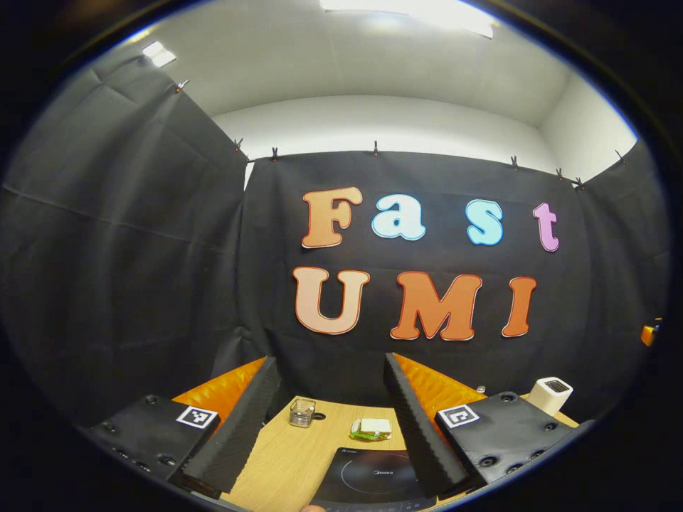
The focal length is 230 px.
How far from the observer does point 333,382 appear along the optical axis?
80.6 cm

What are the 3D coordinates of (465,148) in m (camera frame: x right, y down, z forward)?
(0.787, -0.759, 1.121)

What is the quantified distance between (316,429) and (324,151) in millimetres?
1373

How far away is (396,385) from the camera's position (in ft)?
0.369

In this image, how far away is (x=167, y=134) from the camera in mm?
499

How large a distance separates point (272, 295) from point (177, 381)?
585 millimetres

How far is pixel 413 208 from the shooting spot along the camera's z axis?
864 millimetres

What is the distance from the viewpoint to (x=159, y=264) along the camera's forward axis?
0.548m

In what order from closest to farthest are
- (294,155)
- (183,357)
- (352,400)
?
(183,357) < (352,400) < (294,155)

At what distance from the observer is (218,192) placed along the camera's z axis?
0.843 m

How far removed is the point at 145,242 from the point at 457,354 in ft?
3.806

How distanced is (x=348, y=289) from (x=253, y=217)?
589 mm

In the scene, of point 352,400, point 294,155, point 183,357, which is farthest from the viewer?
point 294,155

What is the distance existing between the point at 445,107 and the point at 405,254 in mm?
1401

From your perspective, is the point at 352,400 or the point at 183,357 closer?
the point at 183,357

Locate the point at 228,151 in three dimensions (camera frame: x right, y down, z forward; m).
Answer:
(-0.529, -0.570, 0.886)

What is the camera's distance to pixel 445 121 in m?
1.189

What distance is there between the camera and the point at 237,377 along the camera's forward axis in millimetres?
108

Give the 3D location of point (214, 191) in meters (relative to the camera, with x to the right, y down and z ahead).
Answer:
(-0.532, -0.312, 0.819)

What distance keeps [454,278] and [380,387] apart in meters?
0.566

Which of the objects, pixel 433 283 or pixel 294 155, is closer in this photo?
pixel 433 283

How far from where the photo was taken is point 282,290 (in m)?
0.928
